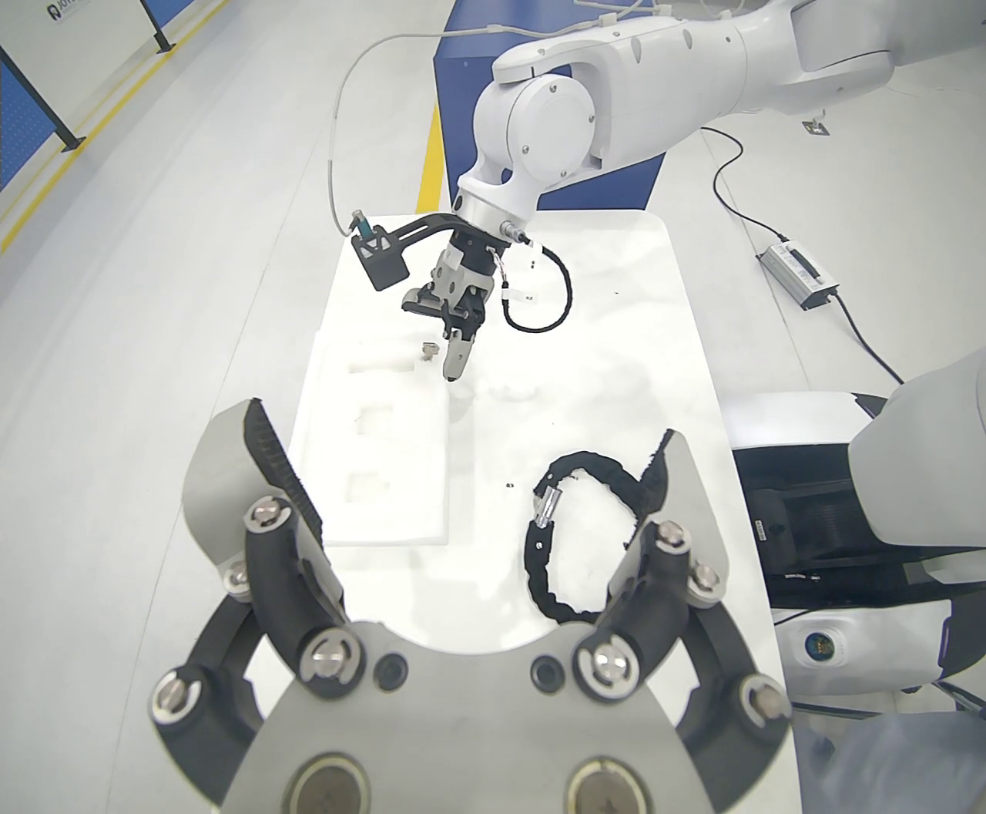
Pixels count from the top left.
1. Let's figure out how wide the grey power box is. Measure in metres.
roughly 0.15 m
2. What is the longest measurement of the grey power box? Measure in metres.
roughly 0.28 m
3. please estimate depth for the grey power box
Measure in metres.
roughly 1.27 m
